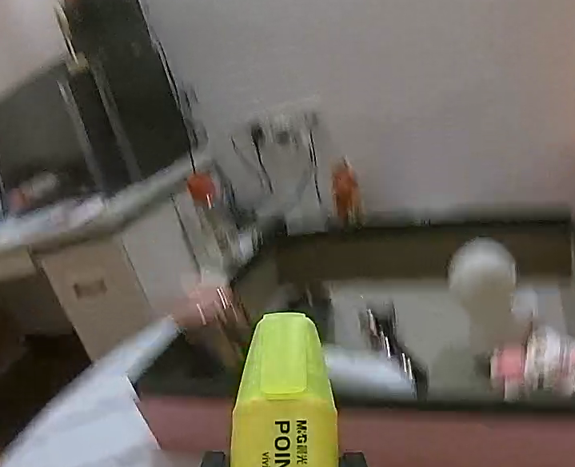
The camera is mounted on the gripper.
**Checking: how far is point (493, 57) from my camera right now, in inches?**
45.6 inches

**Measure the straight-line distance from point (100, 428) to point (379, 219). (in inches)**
11.6 inches

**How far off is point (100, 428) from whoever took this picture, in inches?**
13.2 inches

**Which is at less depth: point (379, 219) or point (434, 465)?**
Point (434, 465)

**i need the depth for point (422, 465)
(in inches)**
8.8 inches

